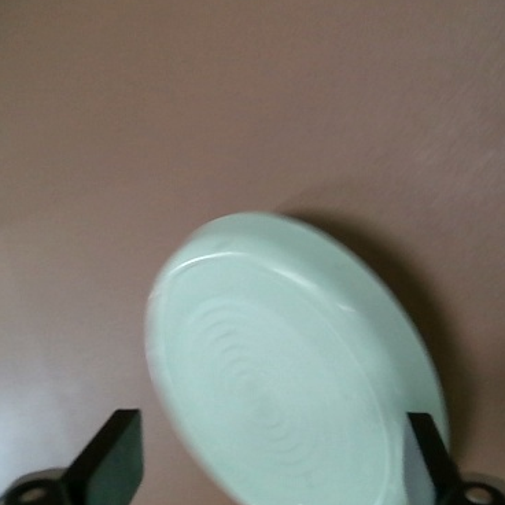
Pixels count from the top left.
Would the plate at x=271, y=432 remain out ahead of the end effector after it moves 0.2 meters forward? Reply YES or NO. NO
